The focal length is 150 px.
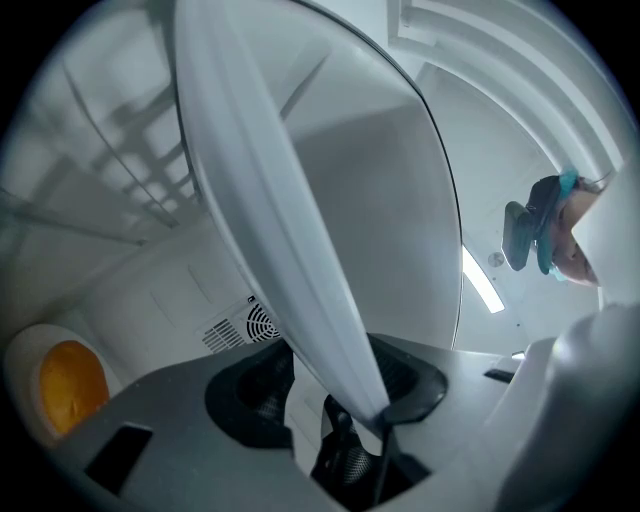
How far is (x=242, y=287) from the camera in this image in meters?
0.195

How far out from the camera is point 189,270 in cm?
15.3

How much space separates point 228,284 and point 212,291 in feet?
0.077

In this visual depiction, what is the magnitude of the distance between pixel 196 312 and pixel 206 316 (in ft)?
0.047

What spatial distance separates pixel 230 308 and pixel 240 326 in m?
0.031

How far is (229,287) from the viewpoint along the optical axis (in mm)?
185

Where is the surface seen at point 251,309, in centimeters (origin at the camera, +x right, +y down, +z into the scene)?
(-10.1, 7.6, 20.0)

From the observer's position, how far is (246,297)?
0.647ft

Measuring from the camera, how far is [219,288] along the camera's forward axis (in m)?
0.177

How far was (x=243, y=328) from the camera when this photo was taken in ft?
0.636

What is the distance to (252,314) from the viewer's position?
0.659 feet

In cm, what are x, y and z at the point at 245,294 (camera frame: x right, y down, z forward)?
(-10.7, 5.3, 19.7)

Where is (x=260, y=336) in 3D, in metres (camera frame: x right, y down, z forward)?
(-0.093, 0.122, 0.207)

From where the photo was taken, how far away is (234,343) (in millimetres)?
185

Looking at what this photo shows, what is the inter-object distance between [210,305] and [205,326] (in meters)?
0.031

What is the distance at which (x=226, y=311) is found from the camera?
0.596 feet
